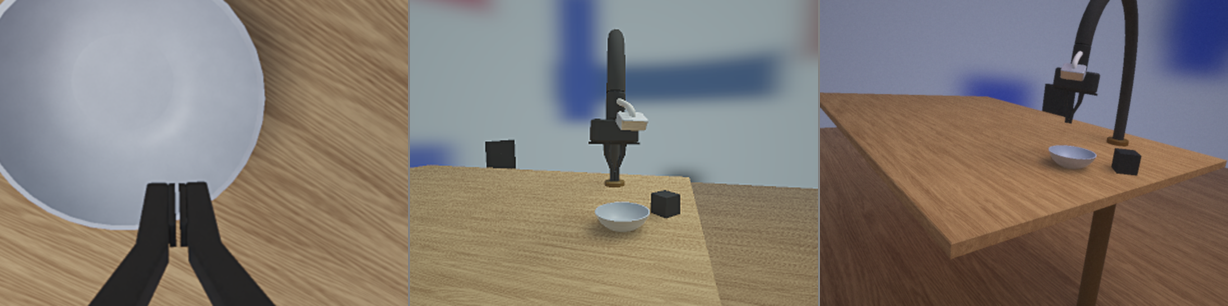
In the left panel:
[request] Give me the range from the camera to the bowl at (x=114, y=88). [centimetres]
[reply] Estimated at 26.5 cm.
[request] Please identify which of pixel (x=34, y=49) and pixel (x=195, y=305) is nearest the camera.
[reply] It looks like pixel (x=34, y=49) is nearer.
[request] Figure out whether pixel (x=71, y=149) or pixel (x=356, y=284) is nearer the camera.
[reply] Pixel (x=71, y=149).
[request] Taking pixel (x=1, y=44) as the reference, how far behind it is pixel (x=111, y=210) in depth? [centimetres]
[reply] It's 4.7 cm farther away.
[request] Depth to pixel (x=258, y=185), please. [centimetres]
[reply] Approximately 31.0 cm.
[request] Distance between pixel (x=111, y=210) and the bowl at (x=114, y=88) please
[centimetres]
[reply] My estimate is 6.9 cm.
[request] Distance, pixel (x=34, y=49) to pixel (x=1, y=44)? [centimetres]
[reply] Approximately 2.2 cm.
